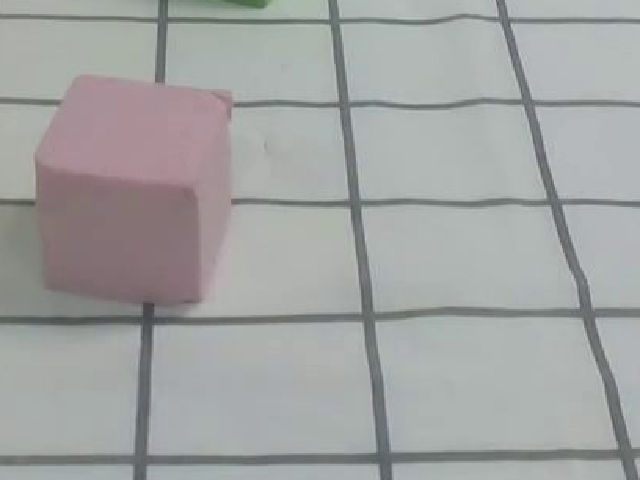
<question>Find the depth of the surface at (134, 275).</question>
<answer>0.301 m</answer>
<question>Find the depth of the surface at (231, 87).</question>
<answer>0.368 m</answer>
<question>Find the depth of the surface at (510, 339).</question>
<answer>0.302 m</answer>
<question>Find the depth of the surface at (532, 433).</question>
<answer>0.282 m</answer>
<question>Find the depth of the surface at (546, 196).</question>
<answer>0.339 m</answer>
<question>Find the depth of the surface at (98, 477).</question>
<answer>0.269 m</answer>
